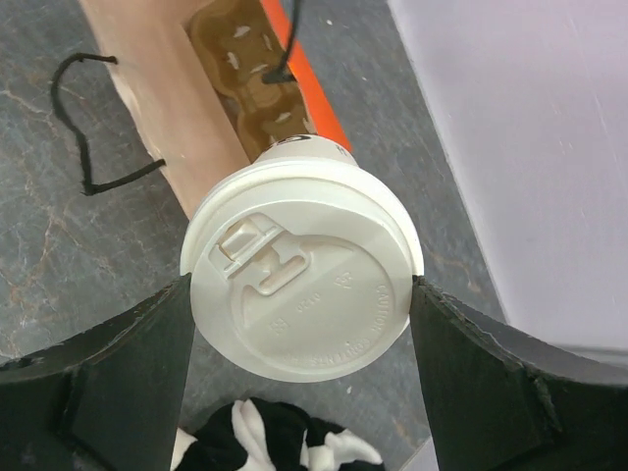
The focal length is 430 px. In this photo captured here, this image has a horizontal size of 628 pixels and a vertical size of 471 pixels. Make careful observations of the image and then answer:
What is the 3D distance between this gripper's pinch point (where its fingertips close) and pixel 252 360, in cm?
3.4

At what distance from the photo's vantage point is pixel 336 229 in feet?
0.44

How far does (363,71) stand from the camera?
66.7 centimetres

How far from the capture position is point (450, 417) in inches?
4.11

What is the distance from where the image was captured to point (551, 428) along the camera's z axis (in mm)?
62

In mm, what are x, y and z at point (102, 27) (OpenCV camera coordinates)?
(-150, -148, 298)

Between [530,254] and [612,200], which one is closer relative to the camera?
[612,200]

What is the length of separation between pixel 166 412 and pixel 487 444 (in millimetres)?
78

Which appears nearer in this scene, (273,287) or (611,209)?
(273,287)

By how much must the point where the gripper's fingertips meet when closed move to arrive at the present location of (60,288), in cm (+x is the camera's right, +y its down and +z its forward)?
(-23.8, 3.4, 24.9)

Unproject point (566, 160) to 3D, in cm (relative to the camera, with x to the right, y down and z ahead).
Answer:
(38.2, -11.3, 64.3)

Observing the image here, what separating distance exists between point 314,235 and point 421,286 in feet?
0.12

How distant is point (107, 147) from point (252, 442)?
0.34 metres

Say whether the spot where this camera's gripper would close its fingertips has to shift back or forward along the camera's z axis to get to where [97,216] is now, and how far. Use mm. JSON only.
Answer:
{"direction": "forward", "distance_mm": 275}

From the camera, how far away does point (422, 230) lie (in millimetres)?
696

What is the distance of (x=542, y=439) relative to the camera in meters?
0.06

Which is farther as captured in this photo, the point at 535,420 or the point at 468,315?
the point at 468,315

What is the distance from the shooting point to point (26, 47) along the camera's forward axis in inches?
16.04

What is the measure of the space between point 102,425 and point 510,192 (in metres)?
0.76

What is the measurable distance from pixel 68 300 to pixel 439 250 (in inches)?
21.44

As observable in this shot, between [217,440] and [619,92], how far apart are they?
653mm

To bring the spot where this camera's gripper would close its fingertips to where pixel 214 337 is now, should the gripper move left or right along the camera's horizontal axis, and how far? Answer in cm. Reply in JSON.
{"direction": "left", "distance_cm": 3.2}

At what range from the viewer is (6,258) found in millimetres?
377

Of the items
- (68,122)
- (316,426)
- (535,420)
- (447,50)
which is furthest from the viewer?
(447,50)

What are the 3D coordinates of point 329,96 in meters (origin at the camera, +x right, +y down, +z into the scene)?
(0.022, -0.201, 0.616)

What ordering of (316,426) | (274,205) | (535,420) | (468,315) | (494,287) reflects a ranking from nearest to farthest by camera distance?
(535,420) < (468,315) < (274,205) < (316,426) < (494,287)

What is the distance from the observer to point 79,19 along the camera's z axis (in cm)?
43.8
